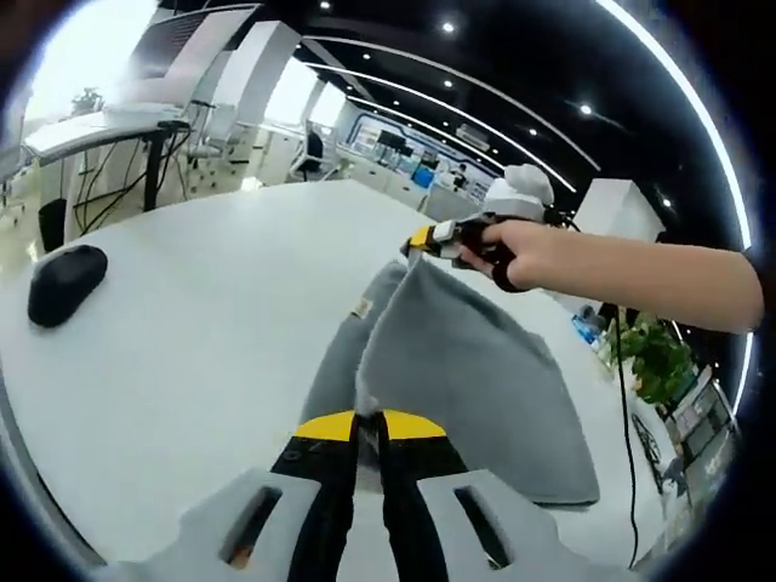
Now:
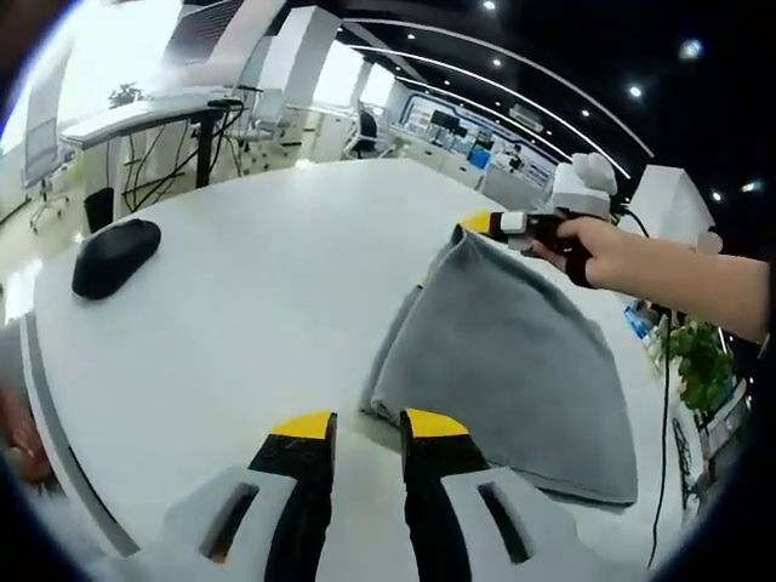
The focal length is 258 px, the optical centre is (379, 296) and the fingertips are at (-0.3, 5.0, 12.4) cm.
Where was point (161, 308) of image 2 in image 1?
[112, 335]
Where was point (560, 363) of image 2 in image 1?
[501, 375]
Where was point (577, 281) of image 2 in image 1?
[504, 286]
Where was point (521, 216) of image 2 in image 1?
[450, 224]
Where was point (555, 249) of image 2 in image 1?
[483, 255]
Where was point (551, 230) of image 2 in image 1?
[476, 235]
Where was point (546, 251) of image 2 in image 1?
[473, 258]
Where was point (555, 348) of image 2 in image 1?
[495, 361]
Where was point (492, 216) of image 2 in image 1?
[429, 230]
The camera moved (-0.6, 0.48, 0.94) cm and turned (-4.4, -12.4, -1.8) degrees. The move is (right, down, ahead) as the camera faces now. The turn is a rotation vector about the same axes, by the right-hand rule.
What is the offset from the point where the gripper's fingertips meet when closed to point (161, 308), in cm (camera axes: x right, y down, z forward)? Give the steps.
In image 1: (112, 335)
Lens distortion: too large to triangulate
Depth ≈ 13.4 cm
Right of the camera ≈ -15.5 cm
Down from the camera ≈ 0.9 cm
From the fingertips = (right, down, depth) - fingertips = (-15.5, 0.9, 13.4) - (-0.3, 5.0, 12.4) = (-15.2, -4.1, 1.0) cm
Would closing now pinch that exact spot? no
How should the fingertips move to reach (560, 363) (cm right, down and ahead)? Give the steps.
In image 1: (501, 375)
Lens distortion: too large to triangulate
Depth ≈ 24.8 cm
Right of the camera ≈ 22.0 cm
Down from the camera ≈ 8.1 cm
From the fingertips = (right, down, depth) - fingertips = (22.0, 8.1, 24.8) - (-0.3, 5.0, 12.4) = (22.3, 3.1, 12.4) cm
Would closing now pinch that exact spot? no
